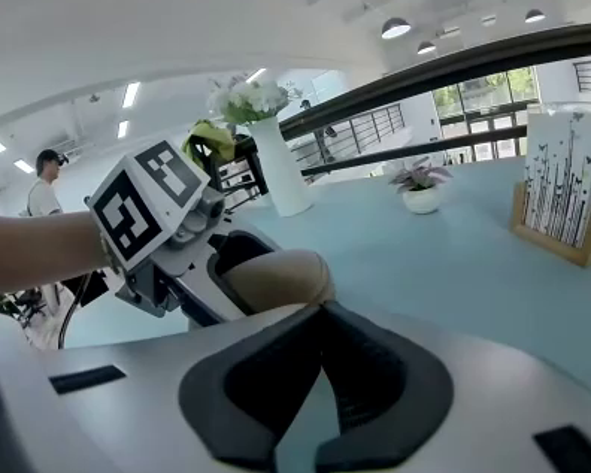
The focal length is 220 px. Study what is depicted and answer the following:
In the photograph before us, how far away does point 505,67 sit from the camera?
290 mm

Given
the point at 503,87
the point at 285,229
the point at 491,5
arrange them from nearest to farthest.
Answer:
the point at 285,229
the point at 491,5
the point at 503,87

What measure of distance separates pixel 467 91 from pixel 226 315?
25.114 feet

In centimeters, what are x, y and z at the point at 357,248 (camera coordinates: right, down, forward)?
(8.8, 1.9, 31.9)

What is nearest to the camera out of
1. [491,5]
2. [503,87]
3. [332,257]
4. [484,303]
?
[484,303]

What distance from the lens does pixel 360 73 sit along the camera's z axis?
14.705 feet

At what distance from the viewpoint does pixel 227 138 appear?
3.485 feet

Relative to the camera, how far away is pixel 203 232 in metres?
0.217

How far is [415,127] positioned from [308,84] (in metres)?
3.690

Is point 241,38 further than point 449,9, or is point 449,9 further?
point 449,9

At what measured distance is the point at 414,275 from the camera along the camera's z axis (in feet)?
0.741

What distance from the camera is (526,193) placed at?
0.168 metres

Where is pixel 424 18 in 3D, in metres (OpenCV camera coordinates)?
(3.080, -5.255, 3.332)

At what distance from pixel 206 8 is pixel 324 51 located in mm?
2462

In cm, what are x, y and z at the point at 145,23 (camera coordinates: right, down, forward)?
(-176.0, -217.3, 156.8)

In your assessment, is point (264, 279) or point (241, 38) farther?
point (241, 38)

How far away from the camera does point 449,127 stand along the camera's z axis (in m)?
5.466

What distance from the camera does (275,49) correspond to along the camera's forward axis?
9.030ft

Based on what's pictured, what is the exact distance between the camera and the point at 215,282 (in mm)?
192

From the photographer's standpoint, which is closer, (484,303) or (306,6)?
(484,303)

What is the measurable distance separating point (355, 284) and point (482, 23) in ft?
22.519

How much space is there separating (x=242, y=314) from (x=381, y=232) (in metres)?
0.234

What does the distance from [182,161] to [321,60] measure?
4685 millimetres
